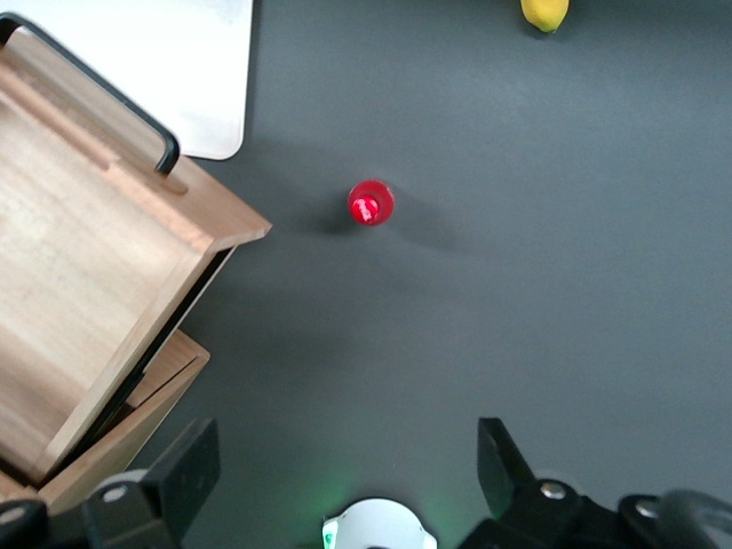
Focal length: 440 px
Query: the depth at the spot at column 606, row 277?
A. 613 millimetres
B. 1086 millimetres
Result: A
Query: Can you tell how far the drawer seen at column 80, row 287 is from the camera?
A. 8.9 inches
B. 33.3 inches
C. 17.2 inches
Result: C
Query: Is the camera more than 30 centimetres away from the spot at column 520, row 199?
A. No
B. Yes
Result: B
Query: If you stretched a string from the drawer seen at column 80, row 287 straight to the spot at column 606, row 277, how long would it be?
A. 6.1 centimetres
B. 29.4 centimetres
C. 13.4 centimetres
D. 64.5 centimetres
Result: D
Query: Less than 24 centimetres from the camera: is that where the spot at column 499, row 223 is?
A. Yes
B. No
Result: B
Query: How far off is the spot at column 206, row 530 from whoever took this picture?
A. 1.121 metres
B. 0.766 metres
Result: B
